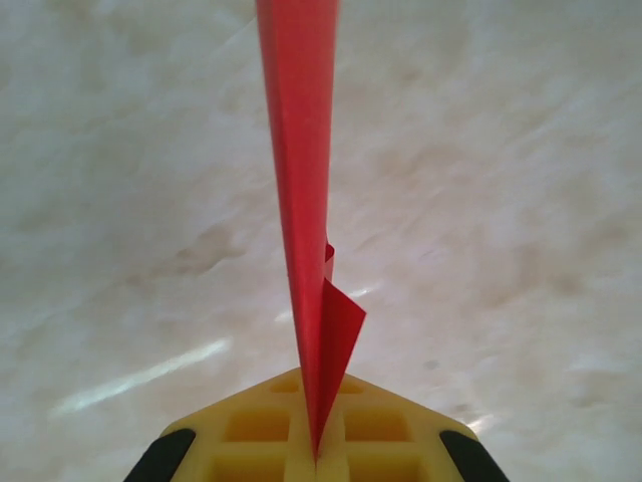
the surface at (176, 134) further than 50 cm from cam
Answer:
nope
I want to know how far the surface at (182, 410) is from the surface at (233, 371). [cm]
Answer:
My estimate is 4.0 cm.
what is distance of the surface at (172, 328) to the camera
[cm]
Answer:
I'd say 26.0 cm.
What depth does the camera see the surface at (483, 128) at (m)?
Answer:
0.329 m.
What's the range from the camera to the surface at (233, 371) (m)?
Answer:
0.262 m or so.
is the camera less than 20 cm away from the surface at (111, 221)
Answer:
nope
